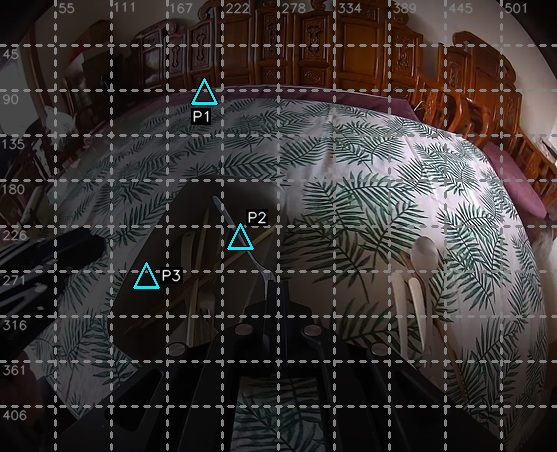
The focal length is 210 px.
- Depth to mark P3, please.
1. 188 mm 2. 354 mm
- 1. 188 mm
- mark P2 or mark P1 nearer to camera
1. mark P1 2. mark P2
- 2. mark P2
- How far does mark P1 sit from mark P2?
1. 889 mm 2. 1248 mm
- 2. 1248 mm
